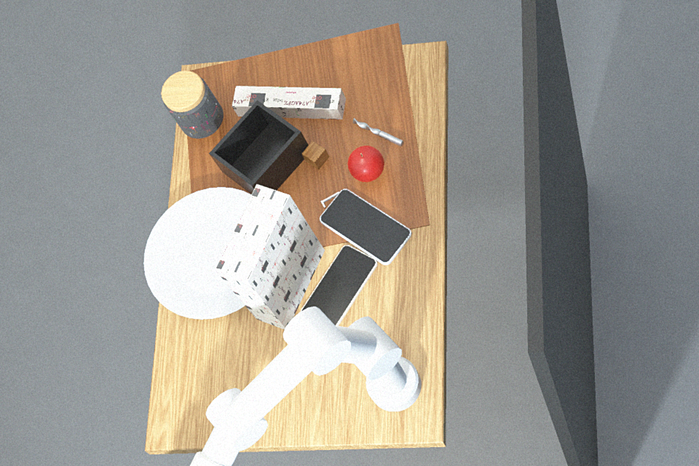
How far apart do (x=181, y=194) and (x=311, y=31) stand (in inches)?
38.89

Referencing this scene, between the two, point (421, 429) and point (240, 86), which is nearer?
point (421, 429)

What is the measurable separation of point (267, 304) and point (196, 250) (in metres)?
0.26

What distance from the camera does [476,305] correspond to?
9.692ft

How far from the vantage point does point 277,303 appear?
223.7cm

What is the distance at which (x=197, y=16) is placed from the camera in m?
3.43

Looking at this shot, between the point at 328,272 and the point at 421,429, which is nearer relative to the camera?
the point at 421,429

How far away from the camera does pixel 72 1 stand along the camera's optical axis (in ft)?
11.63

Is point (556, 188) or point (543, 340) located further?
point (556, 188)

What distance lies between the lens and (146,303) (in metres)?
3.14

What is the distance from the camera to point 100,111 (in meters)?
3.39

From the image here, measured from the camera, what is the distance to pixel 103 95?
11.165ft

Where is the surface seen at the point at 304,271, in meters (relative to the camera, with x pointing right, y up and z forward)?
(-0.075, -0.066, 2.301)

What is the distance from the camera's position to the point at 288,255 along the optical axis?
2.22 meters

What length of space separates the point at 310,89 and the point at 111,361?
3.211 feet

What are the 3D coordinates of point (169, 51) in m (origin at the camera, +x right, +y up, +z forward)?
(-0.450, 0.454, 3.411)

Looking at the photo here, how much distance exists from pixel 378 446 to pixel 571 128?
2.471 ft
